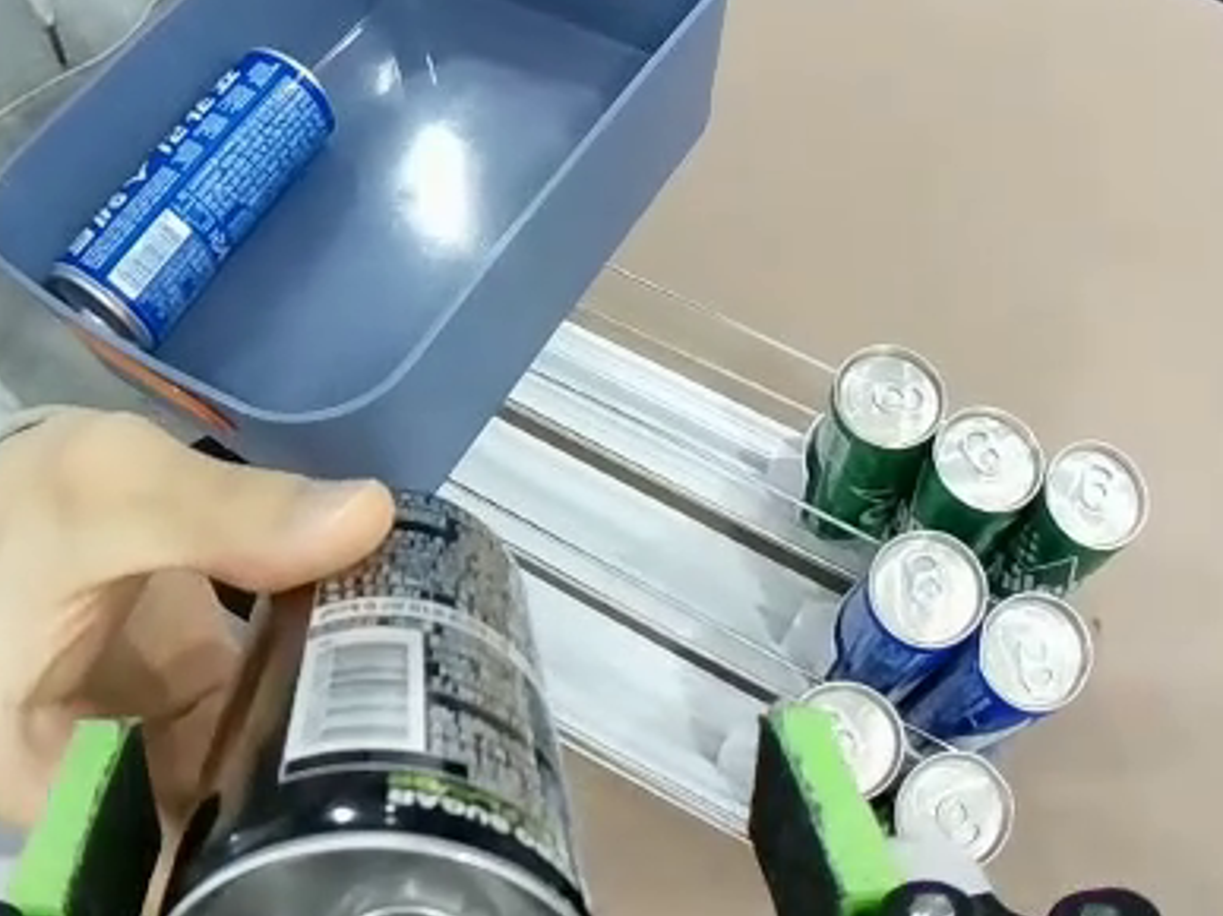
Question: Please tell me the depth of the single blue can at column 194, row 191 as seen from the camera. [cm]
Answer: 43.9 cm

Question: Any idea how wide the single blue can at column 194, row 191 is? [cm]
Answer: 5.2 cm

